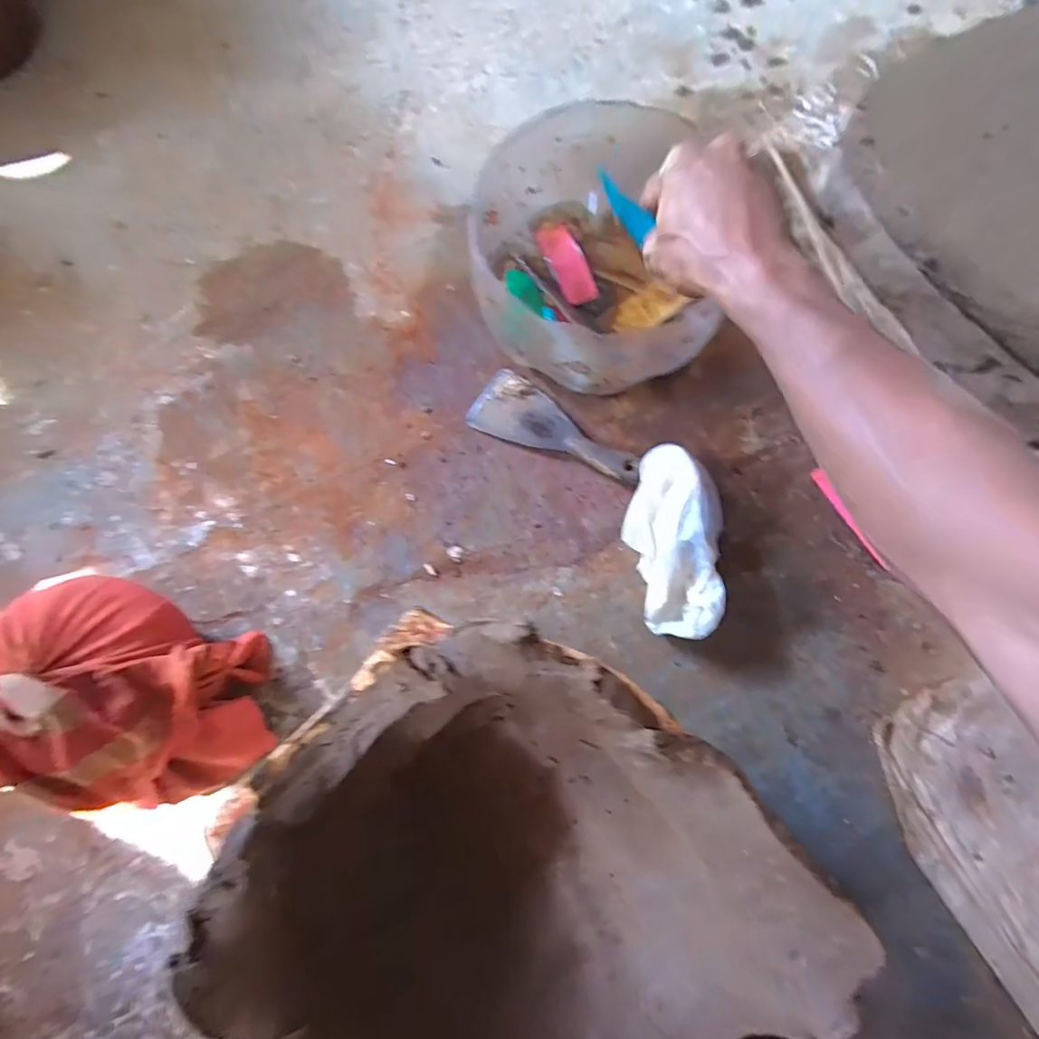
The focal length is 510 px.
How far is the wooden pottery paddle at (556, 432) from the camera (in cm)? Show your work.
Endpoints: (477, 396), (638, 477)
Actual span ≈ 18.0 cm
Span in pixels = √((638 - 477)² + (477 - 396)²) = 180 px
Distance = focal length × actual span / span in pixels = 510 × 18.0 / 180 = 51.0 cm
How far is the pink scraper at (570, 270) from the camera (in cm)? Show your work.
Endpoints: (547, 224), (587, 303)
Actual span ≈ 9.3 cm
Span in pixels = √((587 - 547)² + (303 - 224)²) = 89 px
Distance = focal length × actual span / span in pixels = 510 × 9.3 / 89 = 53.3 cm
